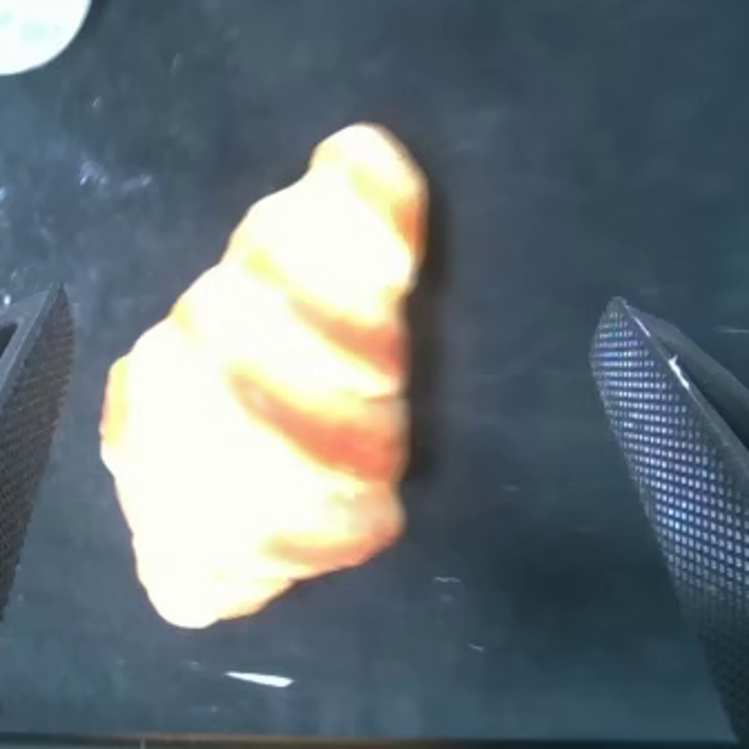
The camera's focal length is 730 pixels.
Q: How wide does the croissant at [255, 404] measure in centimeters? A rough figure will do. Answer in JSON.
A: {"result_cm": 8}
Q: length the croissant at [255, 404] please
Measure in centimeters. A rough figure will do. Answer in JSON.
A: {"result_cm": 11}
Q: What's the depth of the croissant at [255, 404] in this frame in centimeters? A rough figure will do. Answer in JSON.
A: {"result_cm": 17}
